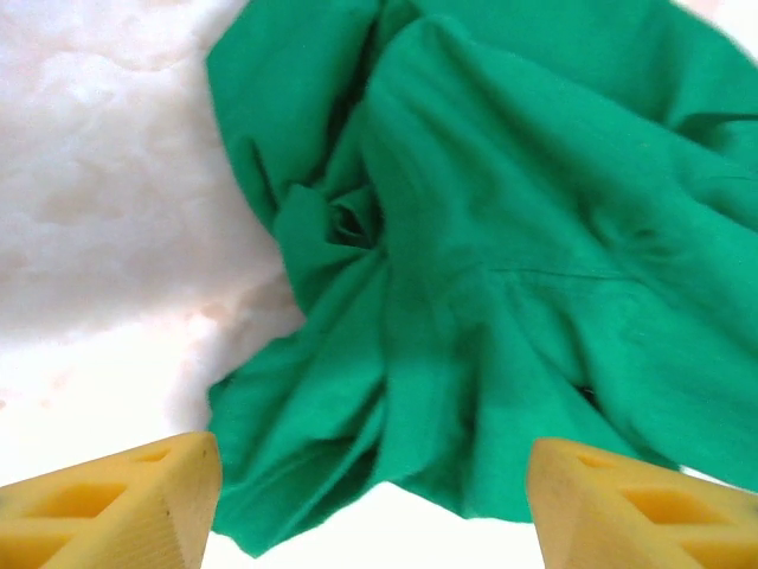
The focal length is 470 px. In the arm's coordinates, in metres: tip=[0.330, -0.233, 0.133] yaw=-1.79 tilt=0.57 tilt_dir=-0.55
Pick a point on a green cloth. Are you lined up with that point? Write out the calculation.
Green cloth: at (503, 190)
Where the gripper would land: (331, 402)
Gap right in the picture ≈ 0.053 m
Gap up in the picture ≈ 0.072 m
Picture right, in the arm's axes = (cos(yaw), sin(yaw)) = (cos(-1.79), sin(-1.79)) = (-0.217, -0.976)
Picture up, in the arm's axes = (-sin(yaw), cos(yaw)) = (0.976, -0.217)
Move = gap right * picture right + gap up * picture up = 0.053 * (-0.217, -0.976) + 0.072 * (0.976, -0.217) = (0.059, -0.067) m
New position = tip + move = (0.330, -0.233) + (0.059, -0.067) = (0.389, -0.300) m
Distance to move = sqrt(0.059^2 + (-0.067)^2) = 0.089 m
Lined up (within 0.02 m)? 0.089 >= 0.02, so no
